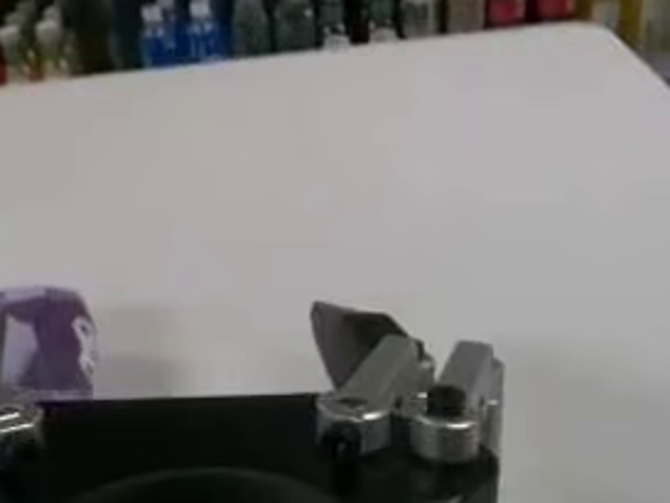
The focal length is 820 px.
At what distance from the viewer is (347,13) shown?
140.5 cm

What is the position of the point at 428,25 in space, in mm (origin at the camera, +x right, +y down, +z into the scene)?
(148, -373, 1373)

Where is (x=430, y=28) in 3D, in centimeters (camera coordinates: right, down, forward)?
(15.2, -37.0, 137.8)

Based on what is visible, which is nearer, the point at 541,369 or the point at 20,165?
the point at 541,369

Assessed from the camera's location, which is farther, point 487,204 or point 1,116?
point 1,116

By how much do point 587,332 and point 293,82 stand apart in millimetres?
273

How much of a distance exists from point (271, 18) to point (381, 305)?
1.11 metres

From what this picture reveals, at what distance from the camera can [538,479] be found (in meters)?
0.28

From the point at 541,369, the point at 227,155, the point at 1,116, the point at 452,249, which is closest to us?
the point at 541,369

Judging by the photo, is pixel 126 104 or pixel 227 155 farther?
pixel 126 104

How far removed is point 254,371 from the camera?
0.32m

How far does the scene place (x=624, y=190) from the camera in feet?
1.36

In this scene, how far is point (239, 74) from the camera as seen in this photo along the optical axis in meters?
0.55

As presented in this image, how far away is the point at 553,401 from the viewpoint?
30.7 centimetres

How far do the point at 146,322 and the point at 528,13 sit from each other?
1.21 meters

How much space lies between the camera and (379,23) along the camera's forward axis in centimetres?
136.7

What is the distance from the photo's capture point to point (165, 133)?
1.604 feet

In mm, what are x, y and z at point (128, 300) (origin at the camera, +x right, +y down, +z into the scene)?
(-94, 22, 362)

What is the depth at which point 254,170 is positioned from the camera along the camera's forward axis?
1.470 ft

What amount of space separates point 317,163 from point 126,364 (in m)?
0.17

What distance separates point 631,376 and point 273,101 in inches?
11.04

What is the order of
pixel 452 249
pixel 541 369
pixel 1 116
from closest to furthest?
pixel 541 369 < pixel 452 249 < pixel 1 116

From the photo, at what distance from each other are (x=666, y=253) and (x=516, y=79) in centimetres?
18.0
